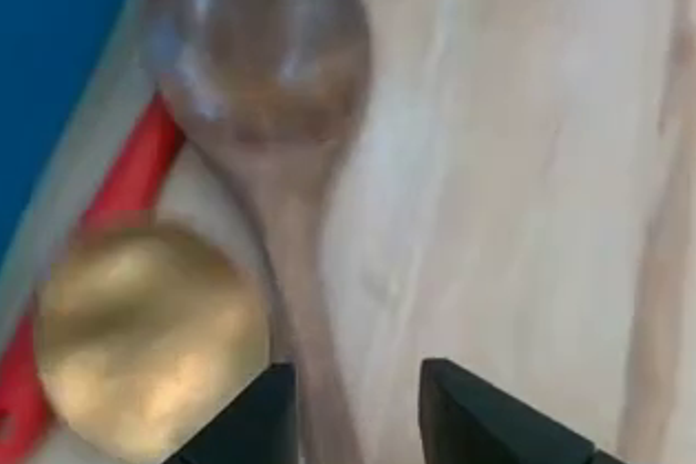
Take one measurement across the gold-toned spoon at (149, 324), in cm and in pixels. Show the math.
True size: about 4.8 cm
Edges: (57, 417), (223, 251)
Size in the image = sqrt((223 - 57)^2 + (417 - 251)^2) = 235 px
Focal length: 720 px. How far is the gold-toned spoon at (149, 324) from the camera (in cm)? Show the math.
Depth = focal length * true size / size in the image = 720 * 4.8 / 235 = 14.7 cm
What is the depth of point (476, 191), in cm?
17.2
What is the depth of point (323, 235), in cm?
17.1
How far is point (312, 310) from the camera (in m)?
0.163
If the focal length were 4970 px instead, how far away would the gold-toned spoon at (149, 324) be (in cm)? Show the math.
Depth = focal length * true size / size in the image = 4970 * 4.8 / 235 = 101.5 cm
